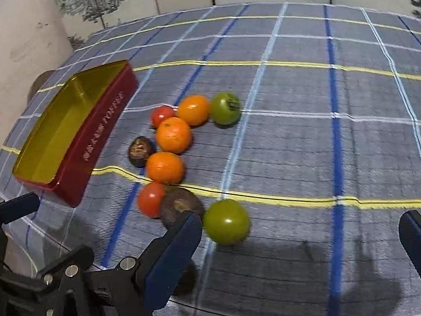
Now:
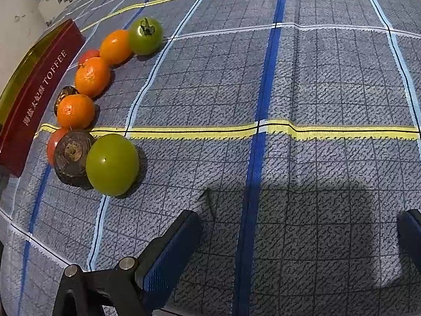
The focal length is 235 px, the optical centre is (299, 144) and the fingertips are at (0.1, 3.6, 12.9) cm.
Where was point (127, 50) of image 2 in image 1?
[206, 116]
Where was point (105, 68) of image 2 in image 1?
[188, 131]
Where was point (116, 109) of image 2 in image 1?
[207, 172]
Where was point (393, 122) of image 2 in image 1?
[416, 196]
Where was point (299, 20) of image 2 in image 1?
[350, 110]
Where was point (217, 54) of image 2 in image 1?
[293, 137]
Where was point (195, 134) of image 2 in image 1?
[289, 202]
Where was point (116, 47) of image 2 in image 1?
[196, 112]
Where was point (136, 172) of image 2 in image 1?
[247, 229]
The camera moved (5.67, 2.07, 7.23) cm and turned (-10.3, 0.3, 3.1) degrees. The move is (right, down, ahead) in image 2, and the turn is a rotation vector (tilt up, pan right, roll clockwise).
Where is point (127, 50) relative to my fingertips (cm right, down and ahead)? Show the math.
Same point in image 1: (206, 116)
Lens distortion: too large to triangulate
Estimated depth ≈ 17.0 cm
Right of the camera ≈ -16.7 cm
Down from the camera ≈ -9.1 cm
Offset = (right, down, depth) - fingertips = (-16.7, -9.1, 17.0) - (0.1, 3.6, 12.9) = (-16.8, -12.7, 4.1) cm
Would the fingertips close on that exact spot? no
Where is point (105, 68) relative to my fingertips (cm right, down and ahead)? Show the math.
Same point in image 1: (188, 131)
Lens distortion: too large to triangulate
Estimated depth ≈ 15.0 cm
Right of the camera ≈ -17.5 cm
Down from the camera ≈ -6.8 cm
Offset = (right, down, depth) - fingertips = (-17.5, -6.8, 15.0) - (0.1, 3.6, 12.9) = (-17.6, -10.4, 2.1) cm
Would the fingertips close on that exact spot? no
